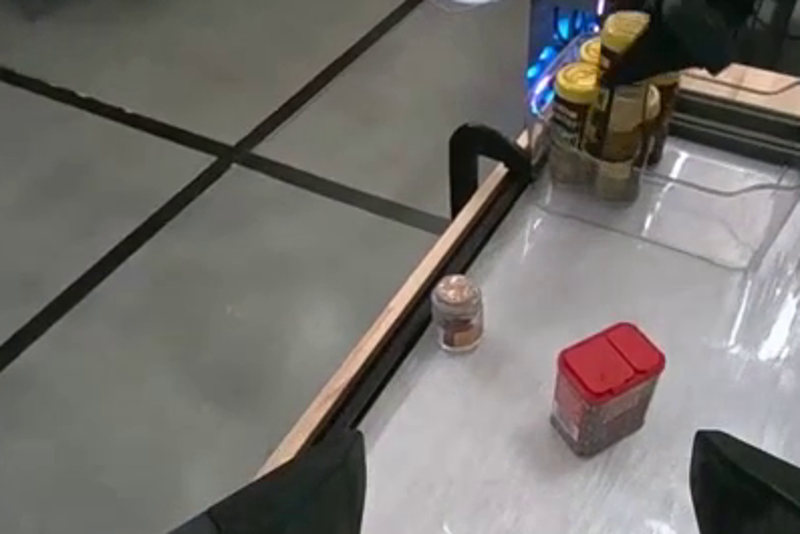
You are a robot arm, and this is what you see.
Give the lateral move that would center the gripper on the small jar located at (456,295). Use a full sentence.

For the fingers to line up with the small jar located at (456,295), the hand should shift 2.7 cm to the left.

Would a 68 cm advance of the TCP along its approach vector fall short of the small jar located at (456,295)? True or false?

false

